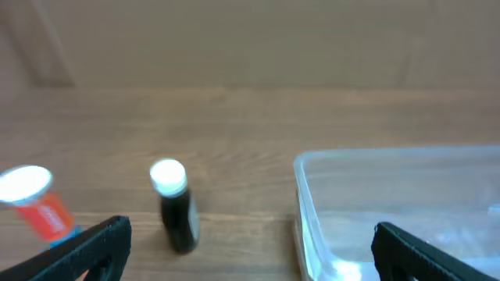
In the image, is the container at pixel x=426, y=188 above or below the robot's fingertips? In the image, the container at pixel x=426, y=188 is above the robot's fingertips.
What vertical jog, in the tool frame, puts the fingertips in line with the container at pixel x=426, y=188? For the arm to point straight at the container at pixel x=426, y=188, its up/down shift in the end effector's frame is 0.131 meters down.
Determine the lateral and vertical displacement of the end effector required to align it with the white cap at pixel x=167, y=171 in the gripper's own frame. Aligning the claw with the white cap at pixel x=167, y=171 in the tool frame takes 0.079 meters left and 0.060 meters down.
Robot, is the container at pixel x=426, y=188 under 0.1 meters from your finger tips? no
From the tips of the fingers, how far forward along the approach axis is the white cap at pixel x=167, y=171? Measured along the approach axis, the fingertips are short of the white cap at pixel x=167, y=171 by 0.134 meters.
